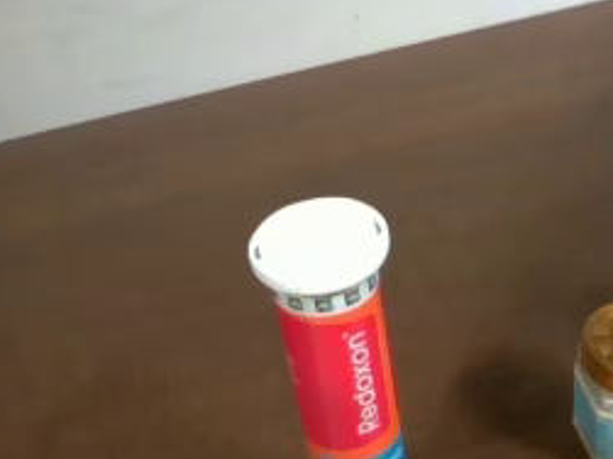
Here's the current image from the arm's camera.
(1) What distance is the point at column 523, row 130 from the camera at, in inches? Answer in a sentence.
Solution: In camera coordinates, the point at column 523, row 130 has a depth of 19.2 in.
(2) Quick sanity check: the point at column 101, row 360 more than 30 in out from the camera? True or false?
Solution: False
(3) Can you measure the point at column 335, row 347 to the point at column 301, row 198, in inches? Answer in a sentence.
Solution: The straight-line distance between the point at column 335, row 347 and the point at column 301, row 198 is 11.3 in.
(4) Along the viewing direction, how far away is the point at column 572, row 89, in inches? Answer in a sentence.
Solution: Relative to the camera, the point at column 572, row 89 sits at a depth of 20.6 in.
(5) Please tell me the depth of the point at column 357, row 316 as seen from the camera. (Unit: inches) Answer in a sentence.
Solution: In this image, the depth of the point at column 357, row 316 is roughly 7.1 in.
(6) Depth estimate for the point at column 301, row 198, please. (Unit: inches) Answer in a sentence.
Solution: From the viewpoint of this photo, the point at column 301, row 198 is 18.4 in away.
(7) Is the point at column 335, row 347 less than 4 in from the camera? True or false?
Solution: False
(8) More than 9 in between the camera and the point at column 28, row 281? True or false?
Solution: True
